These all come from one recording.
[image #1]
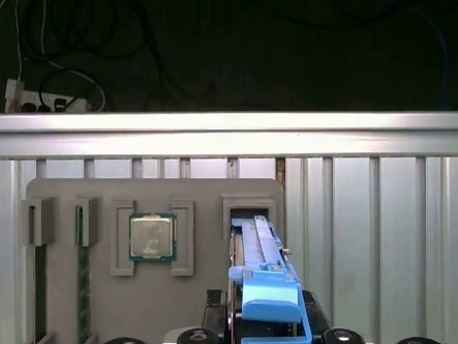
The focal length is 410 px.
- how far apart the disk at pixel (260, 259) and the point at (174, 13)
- 1.117 m
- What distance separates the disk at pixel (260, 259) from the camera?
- 0.168 m
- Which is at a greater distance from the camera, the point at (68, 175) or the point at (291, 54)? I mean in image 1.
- the point at (291, 54)
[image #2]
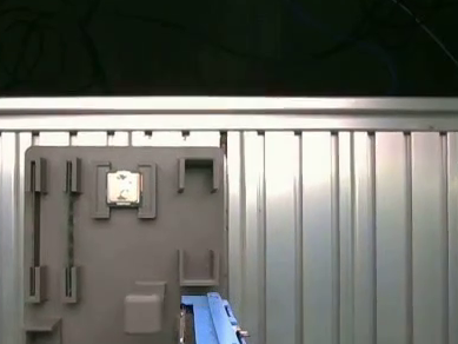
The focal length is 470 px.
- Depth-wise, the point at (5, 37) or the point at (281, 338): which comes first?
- the point at (281, 338)
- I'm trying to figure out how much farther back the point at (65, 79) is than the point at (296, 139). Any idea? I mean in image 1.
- 0.832 m
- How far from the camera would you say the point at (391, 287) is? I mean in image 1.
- 0.349 m
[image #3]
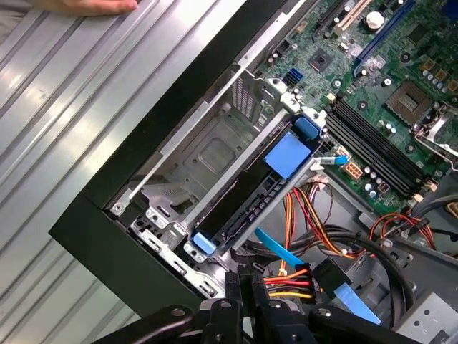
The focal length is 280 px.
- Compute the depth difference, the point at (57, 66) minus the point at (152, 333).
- 0.268 m
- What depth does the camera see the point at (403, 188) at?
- 0.323 m
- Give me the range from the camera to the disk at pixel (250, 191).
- 0.198 m
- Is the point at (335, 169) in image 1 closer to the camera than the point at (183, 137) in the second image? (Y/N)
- Y
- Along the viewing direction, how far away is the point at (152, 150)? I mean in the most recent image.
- 0.180 m
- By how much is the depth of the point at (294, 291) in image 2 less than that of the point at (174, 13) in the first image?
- 0.662 m
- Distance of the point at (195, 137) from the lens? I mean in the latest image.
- 0.347 m
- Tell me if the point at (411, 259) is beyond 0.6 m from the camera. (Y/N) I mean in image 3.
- N
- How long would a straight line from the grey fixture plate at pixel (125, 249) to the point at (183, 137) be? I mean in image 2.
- 0.135 m
